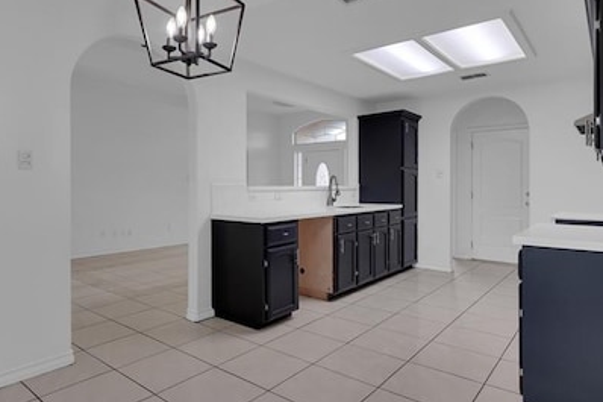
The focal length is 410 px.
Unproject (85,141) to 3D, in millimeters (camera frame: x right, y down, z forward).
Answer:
(-3386, -927, 6068)

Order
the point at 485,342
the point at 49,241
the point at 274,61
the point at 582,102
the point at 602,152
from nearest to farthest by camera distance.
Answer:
the point at 602,152 → the point at 49,241 → the point at 485,342 → the point at 274,61 → the point at 582,102

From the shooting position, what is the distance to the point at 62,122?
2.57m

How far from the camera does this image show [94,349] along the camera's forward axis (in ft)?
9.51

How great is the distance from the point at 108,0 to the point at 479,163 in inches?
231

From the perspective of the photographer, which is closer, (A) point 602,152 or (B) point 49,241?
(A) point 602,152

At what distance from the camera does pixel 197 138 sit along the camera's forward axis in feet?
11.7

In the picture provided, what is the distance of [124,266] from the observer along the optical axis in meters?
5.78

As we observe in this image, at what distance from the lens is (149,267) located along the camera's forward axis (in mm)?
5740

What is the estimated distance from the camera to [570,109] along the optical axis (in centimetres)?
499

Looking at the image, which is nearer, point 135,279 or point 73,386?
point 73,386

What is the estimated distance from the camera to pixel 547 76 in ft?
16.0

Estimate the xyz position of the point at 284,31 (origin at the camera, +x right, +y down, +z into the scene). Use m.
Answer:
(-0.16, -1.41, 3.34)

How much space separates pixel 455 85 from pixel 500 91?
1.80ft

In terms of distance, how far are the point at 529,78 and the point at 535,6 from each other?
2.07 m

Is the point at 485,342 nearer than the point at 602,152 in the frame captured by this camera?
No

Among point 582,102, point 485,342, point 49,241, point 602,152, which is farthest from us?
point 582,102

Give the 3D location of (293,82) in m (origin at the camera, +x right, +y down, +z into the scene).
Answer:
(-0.12, -1.40, 4.80)

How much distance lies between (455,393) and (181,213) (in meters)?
6.17

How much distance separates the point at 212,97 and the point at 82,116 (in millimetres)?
3475

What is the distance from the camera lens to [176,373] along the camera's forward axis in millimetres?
2571

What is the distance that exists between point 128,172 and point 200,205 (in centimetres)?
378

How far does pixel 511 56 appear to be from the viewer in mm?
4292
